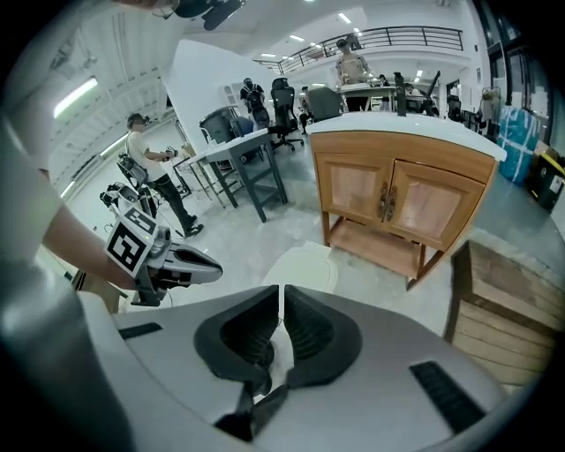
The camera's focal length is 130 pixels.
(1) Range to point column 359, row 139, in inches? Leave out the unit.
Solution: 12.8
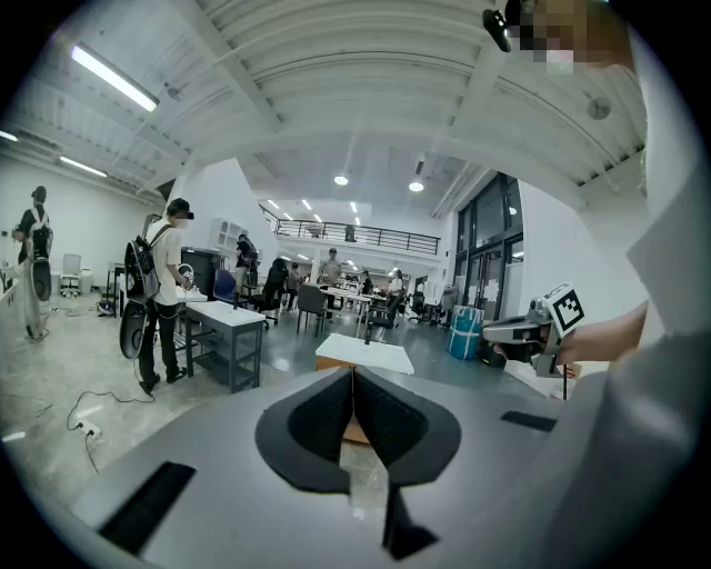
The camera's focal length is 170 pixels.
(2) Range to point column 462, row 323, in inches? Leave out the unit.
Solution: 98.8
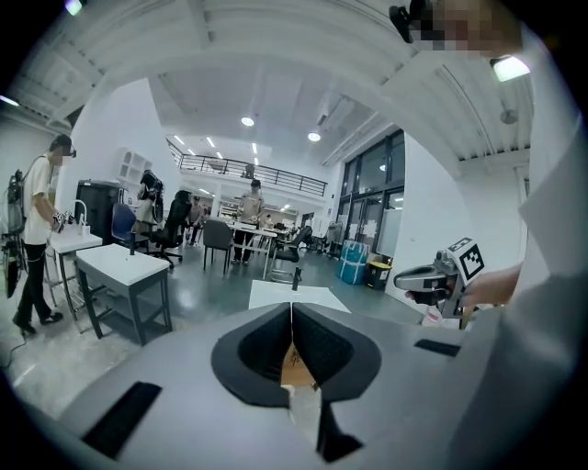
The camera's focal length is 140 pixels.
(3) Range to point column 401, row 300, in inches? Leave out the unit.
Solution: 81.9
